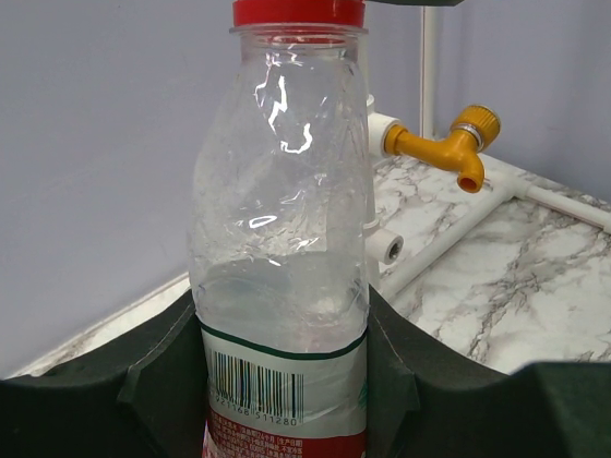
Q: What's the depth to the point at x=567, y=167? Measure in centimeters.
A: about 80.0 centimeters
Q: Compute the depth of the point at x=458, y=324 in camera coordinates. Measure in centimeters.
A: about 57.9 centimeters
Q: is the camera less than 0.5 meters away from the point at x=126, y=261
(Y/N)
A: N
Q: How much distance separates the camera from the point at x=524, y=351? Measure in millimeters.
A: about 535 millimeters
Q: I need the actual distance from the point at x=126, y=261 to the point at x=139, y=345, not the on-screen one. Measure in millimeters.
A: about 628 millimeters
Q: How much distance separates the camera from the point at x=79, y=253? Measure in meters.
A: about 0.613 meters
